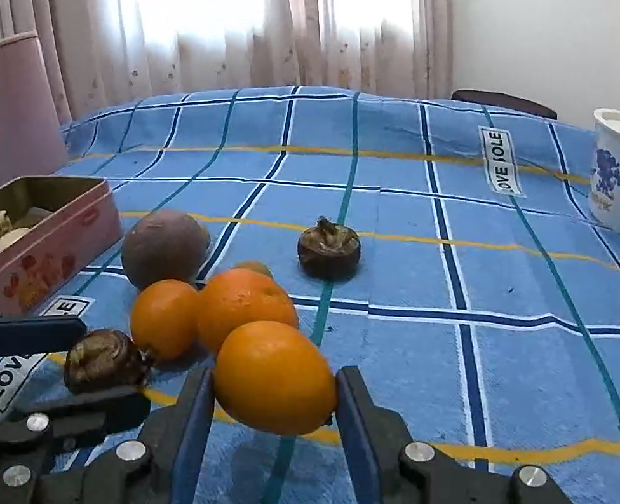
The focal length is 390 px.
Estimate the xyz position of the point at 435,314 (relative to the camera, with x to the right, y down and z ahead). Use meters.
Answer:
(0.066, 0.032, 0.196)

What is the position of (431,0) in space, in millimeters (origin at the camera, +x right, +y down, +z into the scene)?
(754, -1493, 1897)

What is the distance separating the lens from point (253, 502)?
0.12 m

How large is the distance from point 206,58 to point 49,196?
3.660ft

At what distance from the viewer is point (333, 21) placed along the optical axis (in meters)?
1.52

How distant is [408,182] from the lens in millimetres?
348

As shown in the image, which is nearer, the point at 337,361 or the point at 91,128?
the point at 337,361

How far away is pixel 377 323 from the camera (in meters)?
0.20

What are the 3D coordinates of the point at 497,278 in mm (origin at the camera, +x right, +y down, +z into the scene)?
(115, 14, 220)

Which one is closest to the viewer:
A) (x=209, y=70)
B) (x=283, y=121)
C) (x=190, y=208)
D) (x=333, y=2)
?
(x=190, y=208)

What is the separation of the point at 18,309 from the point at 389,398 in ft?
0.73

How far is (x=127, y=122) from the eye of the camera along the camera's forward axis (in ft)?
1.61

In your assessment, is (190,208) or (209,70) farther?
(209,70)

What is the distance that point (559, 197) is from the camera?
1.089ft

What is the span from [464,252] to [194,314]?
0.18 meters

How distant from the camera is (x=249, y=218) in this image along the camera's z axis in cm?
29.3

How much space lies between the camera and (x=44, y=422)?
0.09 meters

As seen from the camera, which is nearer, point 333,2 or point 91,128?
point 91,128

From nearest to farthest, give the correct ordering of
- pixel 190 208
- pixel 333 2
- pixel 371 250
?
1. pixel 371 250
2. pixel 190 208
3. pixel 333 2

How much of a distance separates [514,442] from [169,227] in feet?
0.64

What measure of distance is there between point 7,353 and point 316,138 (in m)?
0.36

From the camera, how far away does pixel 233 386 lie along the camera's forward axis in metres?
0.11

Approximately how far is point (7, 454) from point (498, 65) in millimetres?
2686
